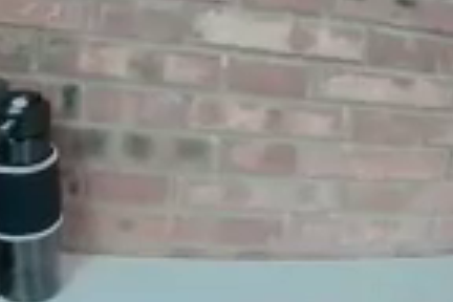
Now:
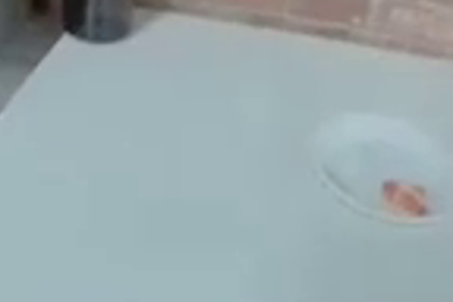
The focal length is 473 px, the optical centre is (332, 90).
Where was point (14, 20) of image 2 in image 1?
out of view
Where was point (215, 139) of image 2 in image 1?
out of view
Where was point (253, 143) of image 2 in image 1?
out of view
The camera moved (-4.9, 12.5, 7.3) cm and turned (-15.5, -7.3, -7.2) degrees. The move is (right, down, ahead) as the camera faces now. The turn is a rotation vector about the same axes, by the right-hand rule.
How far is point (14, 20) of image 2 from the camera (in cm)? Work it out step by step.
Match in image 1: out of view, so can't triangulate
Depth by eye: about 51.8 cm
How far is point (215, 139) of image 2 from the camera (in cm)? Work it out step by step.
Match in image 1: out of view, so can't triangulate
Depth by eye: about 42.7 cm
